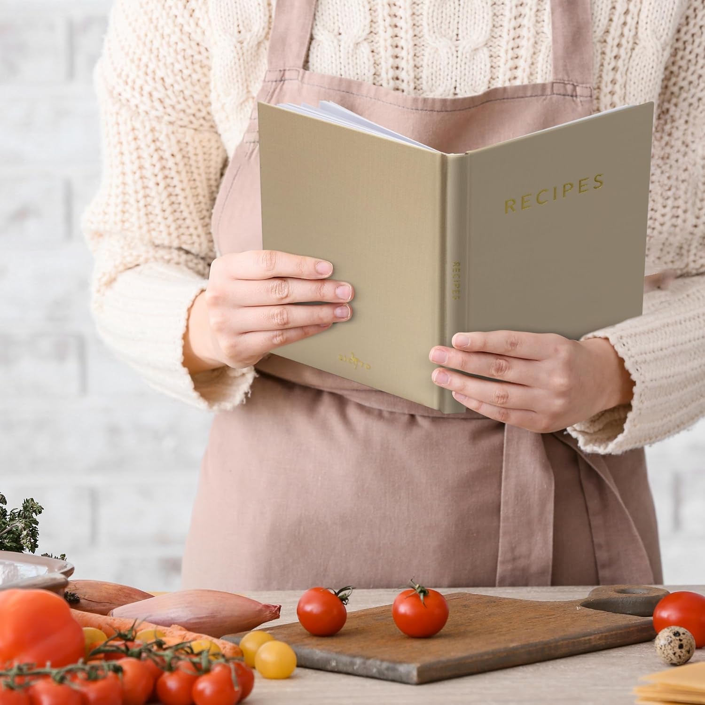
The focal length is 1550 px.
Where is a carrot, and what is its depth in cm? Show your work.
Pixel: (170, 631)
Edges: (71, 613), (240, 650)
Size in the image = sqrt((240 - 71)^2 + (650 - 613)^2) = 173 px
Actual size: about 11.5 cm
Distance from the camera = focal length * actual size / size in the image = 1550 * 11.5 / 173 = 103.0 cm
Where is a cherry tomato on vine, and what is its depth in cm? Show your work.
Pixel: (419, 611)
Edges: (392, 606), (447, 617)
Size in the image = sqrt((447 - 392)^2 + (617 - 606)^2) = 56 px
Actual size: about 3.8 cm
Distance from the camera = focal length * actual size / size in the image = 1550 * 3.8 / 56 = 105.2 cm
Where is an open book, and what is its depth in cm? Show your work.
Pixel: (455, 233)
Edges: (263, 239), (644, 231)
Size in the image = sqrt((644 - 263)^2 + (239 - 231)^2) = 381 px
Actual size: about 28.7 cm
Distance from the camera = focal length * actual size / size in the image = 1550 * 28.7 / 381 = 116.8 cm
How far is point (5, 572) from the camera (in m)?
1.03
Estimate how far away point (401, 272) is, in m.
1.15
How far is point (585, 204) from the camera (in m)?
1.18
